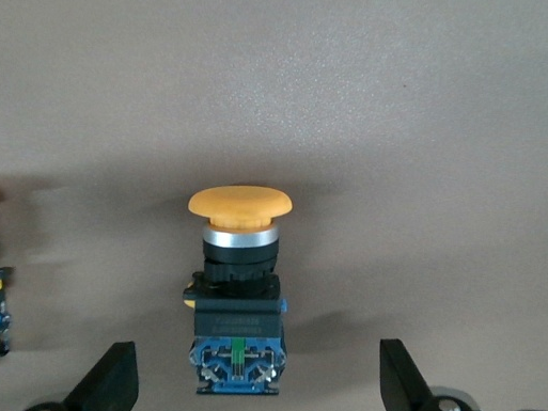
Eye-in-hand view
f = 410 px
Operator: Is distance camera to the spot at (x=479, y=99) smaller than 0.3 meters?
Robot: yes
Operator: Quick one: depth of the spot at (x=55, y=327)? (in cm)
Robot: approx. 18.9 centimeters
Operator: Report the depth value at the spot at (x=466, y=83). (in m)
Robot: approx. 0.177 meters
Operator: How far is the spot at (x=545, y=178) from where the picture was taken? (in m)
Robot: approx. 0.185 meters
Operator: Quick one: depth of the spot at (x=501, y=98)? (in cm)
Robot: approx. 17.9 centimeters
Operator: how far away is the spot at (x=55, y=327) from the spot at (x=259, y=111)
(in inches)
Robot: approx. 5.2 inches
